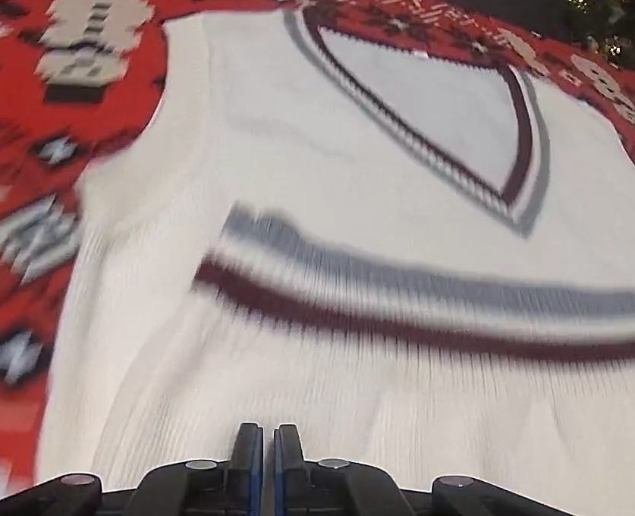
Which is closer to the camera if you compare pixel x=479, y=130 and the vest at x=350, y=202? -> vest at x=350, y=202
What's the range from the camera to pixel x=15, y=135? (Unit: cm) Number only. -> 22.9
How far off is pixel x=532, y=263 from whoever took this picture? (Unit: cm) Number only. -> 27.0
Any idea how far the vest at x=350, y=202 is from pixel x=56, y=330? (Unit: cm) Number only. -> 13.7
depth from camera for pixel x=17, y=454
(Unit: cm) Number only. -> 14.4
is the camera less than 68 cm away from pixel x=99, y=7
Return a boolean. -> true
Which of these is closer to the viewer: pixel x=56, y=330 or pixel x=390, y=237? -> pixel x=56, y=330
